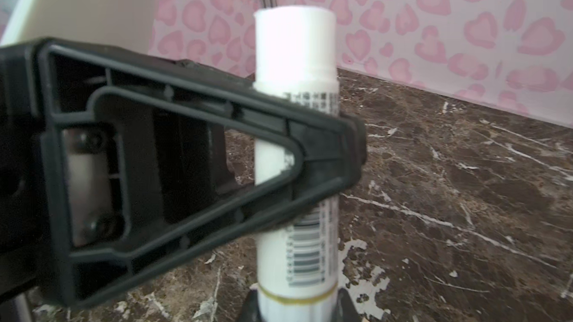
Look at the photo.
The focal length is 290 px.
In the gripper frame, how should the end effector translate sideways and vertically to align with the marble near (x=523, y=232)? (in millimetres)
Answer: Right: 291mm and down: 194mm
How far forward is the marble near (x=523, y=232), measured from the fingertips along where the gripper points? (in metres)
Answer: Approx. 0.197m
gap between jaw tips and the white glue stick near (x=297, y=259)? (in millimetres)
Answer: Approx. 22mm
